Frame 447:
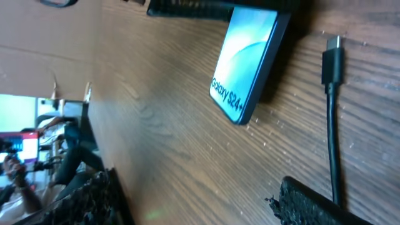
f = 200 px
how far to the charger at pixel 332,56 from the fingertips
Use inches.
4.1 inches.
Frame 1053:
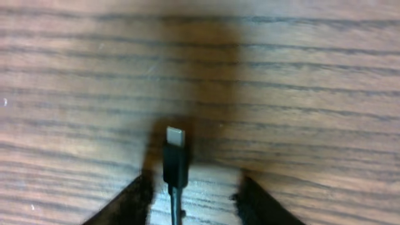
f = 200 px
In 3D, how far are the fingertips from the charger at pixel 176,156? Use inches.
0.8 inches.
